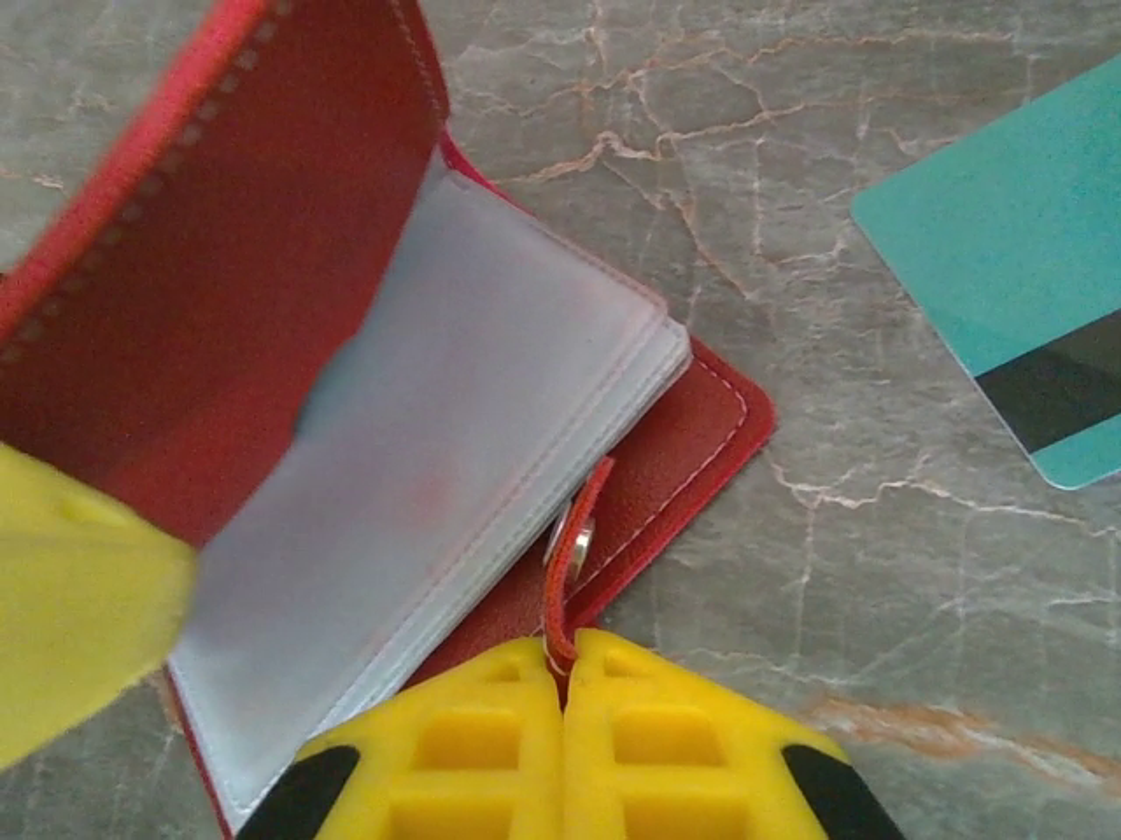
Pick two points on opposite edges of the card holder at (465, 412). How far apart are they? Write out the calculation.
Actual size ≈ 9.9 cm
Edges: (222, 807), (572, 249)
Size in the image = √((572 − 222)² + (807 − 249)²) = 659 px
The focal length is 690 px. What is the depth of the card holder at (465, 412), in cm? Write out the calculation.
Depth = focal length × actual size / size in the image = 690 × 9.9 / 659 = 10.4 cm
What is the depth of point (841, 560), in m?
0.094
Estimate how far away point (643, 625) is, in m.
0.100
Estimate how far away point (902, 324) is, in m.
0.101
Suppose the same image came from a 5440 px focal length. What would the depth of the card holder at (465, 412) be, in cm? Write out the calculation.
Depth = focal length × actual size / size in the image = 5440 × 9.9 / 659 = 81.7 cm
